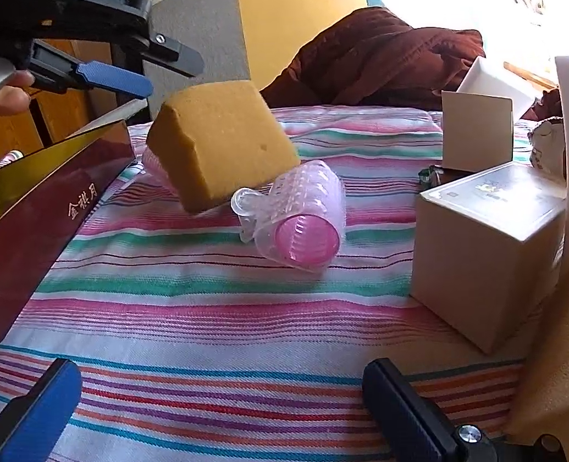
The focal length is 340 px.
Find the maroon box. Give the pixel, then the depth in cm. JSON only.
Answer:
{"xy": [2, 249], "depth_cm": 14.5}

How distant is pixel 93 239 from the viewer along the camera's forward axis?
21.6 centimetres

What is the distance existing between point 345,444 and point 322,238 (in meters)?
0.092

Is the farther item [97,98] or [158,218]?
[97,98]

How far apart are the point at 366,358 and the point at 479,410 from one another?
0.166 feet

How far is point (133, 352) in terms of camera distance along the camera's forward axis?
0.426 feet

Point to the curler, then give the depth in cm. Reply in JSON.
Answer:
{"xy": [303, 220], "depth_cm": 15.9}

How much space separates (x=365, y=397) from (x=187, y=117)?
0.165m

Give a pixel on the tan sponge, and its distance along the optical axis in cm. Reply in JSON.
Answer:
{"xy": [219, 144], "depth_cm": 19.1}

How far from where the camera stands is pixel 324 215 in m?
0.157

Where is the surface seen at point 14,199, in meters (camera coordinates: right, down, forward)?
(-0.375, -0.055, 0.366)

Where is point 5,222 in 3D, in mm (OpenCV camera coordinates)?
(-161, -9, 149)

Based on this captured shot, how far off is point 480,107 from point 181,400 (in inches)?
9.09

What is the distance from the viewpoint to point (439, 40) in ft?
1.145

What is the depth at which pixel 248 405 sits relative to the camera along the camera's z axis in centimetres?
10.8

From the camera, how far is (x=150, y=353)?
0.130 meters

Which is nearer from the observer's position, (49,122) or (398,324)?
(398,324)

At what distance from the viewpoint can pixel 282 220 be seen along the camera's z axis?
0.161m

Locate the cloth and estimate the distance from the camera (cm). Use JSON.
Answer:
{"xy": [222, 314], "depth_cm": 14.8}

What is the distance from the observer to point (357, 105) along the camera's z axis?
0.446m

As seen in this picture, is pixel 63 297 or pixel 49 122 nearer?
pixel 63 297
